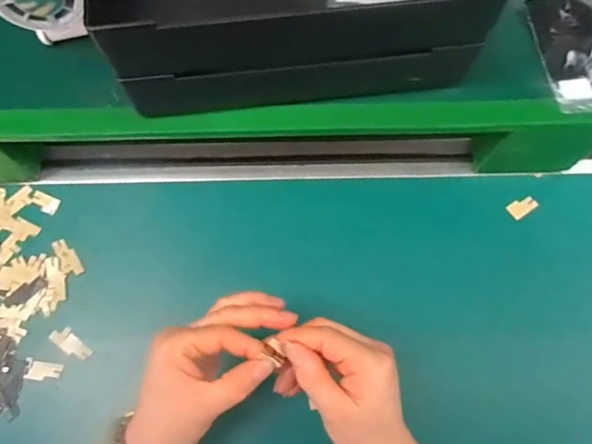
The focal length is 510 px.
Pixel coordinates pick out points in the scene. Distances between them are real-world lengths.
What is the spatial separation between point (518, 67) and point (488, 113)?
0.042 metres

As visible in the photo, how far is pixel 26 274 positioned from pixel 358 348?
0.322m

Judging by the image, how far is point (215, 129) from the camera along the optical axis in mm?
431

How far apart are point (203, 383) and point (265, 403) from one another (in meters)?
0.143

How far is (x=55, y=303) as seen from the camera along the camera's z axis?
464 mm

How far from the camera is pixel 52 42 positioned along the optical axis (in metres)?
0.406

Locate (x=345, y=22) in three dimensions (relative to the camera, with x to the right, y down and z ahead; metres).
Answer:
(0.036, -0.146, 0.374)

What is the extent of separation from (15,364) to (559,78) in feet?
1.687

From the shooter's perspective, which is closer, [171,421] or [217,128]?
[171,421]

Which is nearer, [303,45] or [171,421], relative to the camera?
[171,421]

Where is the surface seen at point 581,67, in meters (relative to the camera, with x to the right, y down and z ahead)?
(0.226, -0.123, 0.409)

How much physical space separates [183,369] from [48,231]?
0.245 meters

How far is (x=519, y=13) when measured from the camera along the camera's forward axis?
0.416m

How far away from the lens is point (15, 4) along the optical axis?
348 millimetres

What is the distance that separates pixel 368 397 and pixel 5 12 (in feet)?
1.169

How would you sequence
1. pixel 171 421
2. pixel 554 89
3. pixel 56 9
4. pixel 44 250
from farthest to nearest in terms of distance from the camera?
pixel 44 250
pixel 554 89
pixel 56 9
pixel 171 421

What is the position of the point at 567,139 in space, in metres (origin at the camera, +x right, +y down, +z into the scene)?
(0.227, -0.069, 0.430)

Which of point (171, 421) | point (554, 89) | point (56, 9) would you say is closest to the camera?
point (171, 421)

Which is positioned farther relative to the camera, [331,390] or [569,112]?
[569,112]

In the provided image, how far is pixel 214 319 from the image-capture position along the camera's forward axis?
344mm

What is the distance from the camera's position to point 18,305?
1.502 feet

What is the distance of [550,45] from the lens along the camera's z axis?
0.413m

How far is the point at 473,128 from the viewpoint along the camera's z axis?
0.421m
